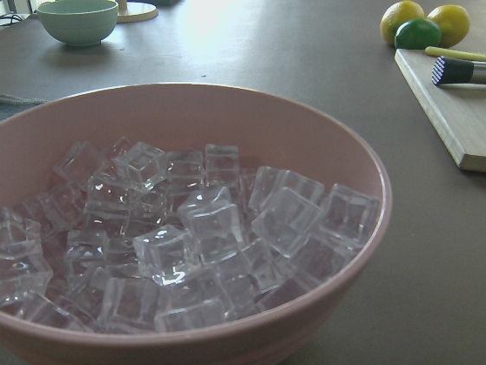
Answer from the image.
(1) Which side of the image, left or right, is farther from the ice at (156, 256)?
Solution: right
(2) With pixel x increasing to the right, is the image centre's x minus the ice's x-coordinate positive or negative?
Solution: positive
